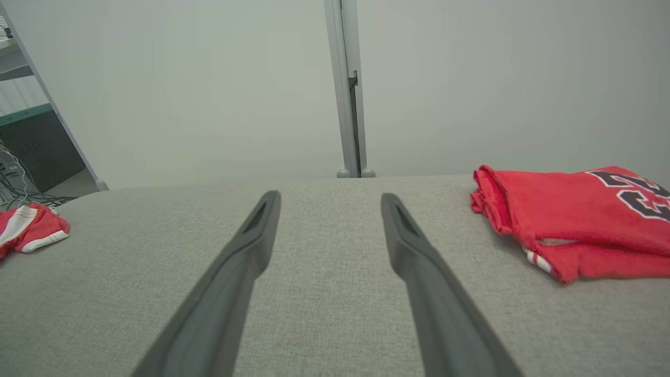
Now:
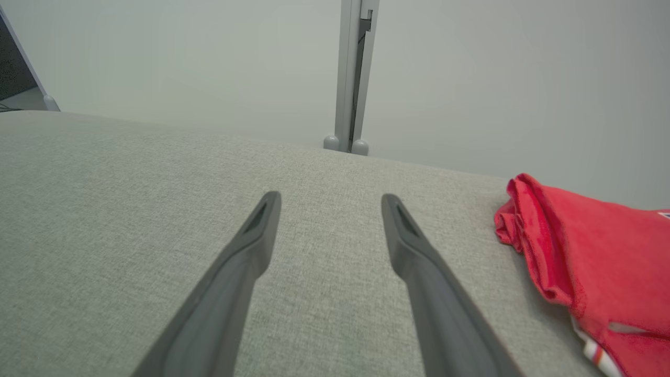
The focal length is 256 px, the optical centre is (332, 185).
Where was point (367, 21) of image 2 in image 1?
[354, 78]
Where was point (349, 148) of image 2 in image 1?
[359, 177]
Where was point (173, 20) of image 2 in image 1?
[205, 104]
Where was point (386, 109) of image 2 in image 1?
[382, 140]
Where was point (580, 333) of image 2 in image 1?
[525, 250]
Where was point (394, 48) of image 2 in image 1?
[379, 94]
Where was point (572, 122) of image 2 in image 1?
[535, 120]
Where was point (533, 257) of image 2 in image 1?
[491, 214]
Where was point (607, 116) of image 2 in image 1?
[563, 109]
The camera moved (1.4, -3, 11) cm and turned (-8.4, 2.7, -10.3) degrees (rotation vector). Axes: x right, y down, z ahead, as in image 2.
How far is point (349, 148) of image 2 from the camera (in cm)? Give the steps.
Match in image 1: (359, 177)
Lens distortion: small
Without the rotation = (359, 177) rotated by (8.4, -2.7, 10.3) degrees = (352, 143)
Parallax in y = 143 − 148 = -5 px, too small to triangulate
Depth ≈ 63.7 cm
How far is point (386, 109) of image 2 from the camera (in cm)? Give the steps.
Match in image 1: (382, 140)
Lens distortion: small
Without the rotation = (382, 140) rotated by (8.4, -2.7, 10.3) degrees = (382, 110)
Parallax in x = 382 − 386 = -4 px, too small to triangulate
Depth ≈ 54.6 cm
